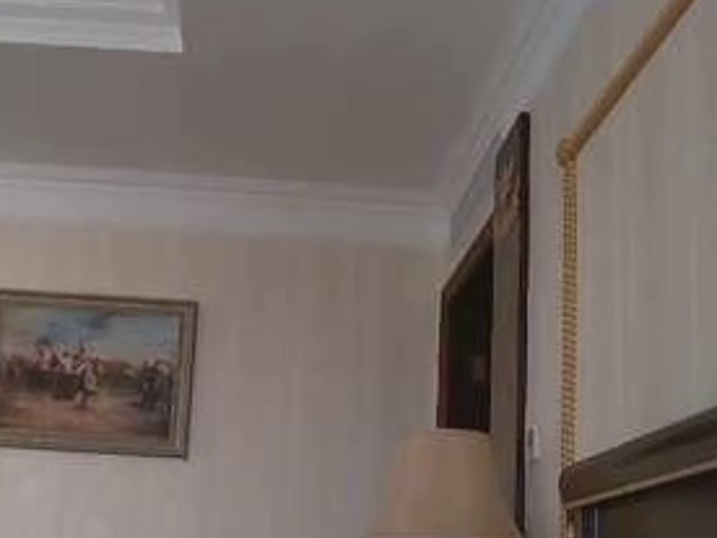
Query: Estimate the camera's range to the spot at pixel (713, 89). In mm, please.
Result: 1726
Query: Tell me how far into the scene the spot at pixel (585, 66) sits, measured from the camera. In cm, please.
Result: 243.9
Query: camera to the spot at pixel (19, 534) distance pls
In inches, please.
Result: 138.2
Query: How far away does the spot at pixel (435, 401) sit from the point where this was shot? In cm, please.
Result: 383.2
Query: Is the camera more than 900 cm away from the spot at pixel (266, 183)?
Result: no
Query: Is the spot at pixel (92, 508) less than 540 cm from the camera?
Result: yes
